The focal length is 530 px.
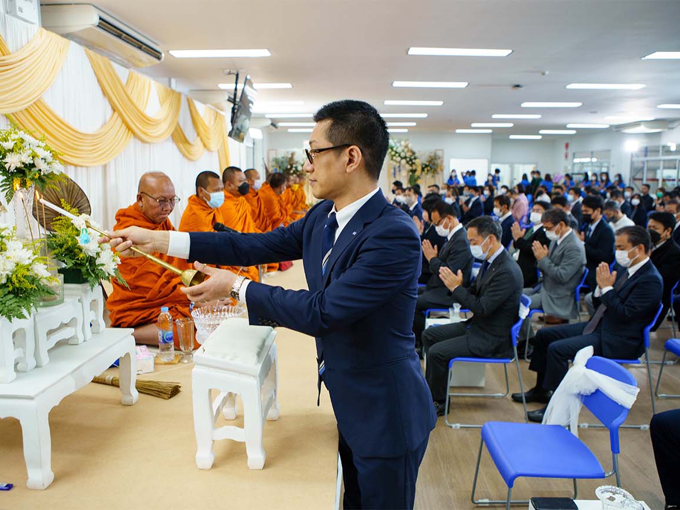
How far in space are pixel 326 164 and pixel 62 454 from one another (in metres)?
1.34

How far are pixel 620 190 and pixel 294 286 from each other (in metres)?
8.92

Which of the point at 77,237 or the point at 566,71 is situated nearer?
the point at 77,237

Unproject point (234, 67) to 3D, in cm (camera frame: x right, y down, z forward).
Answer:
(-155, -275, 774)

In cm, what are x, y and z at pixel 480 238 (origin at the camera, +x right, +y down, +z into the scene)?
(98, -12, 371)

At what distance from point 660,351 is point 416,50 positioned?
13.5 feet

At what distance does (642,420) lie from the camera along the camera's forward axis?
3.49 meters

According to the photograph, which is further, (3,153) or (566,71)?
(566,71)

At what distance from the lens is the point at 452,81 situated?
27.4 ft

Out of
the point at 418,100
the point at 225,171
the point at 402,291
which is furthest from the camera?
the point at 418,100

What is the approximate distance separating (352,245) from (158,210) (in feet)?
6.96

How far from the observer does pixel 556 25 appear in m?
5.14

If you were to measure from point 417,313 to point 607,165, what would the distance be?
16448 mm

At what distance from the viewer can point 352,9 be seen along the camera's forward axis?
4.73 metres

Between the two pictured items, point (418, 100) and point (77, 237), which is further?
point (418, 100)

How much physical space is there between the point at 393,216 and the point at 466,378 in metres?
2.89

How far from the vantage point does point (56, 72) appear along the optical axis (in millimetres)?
4380

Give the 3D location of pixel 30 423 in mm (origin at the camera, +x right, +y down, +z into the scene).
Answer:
(-895, 487, 1512)

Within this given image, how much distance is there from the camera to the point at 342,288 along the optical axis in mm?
1325

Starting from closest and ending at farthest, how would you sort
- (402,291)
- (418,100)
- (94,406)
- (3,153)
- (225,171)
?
(402,291)
(3,153)
(94,406)
(225,171)
(418,100)

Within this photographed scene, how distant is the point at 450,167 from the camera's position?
19.6 meters

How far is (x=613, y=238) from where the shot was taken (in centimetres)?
548

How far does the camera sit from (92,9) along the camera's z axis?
4786 millimetres
